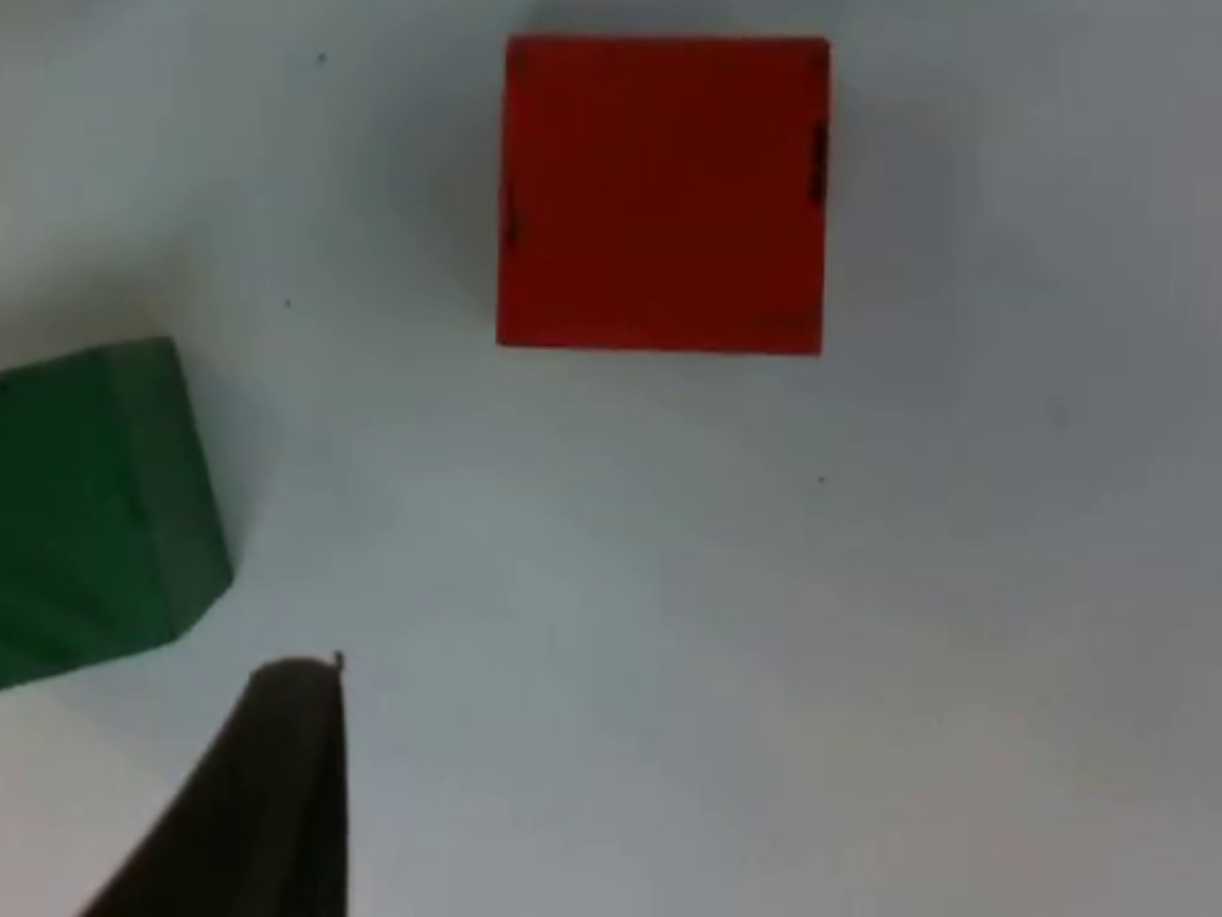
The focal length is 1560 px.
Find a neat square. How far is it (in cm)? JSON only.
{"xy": [661, 191], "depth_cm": 24.0}
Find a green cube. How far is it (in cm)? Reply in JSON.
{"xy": [29, 520], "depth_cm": 24.8}
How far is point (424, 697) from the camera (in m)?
0.293
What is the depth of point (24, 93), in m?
0.296
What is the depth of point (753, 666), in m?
0.288
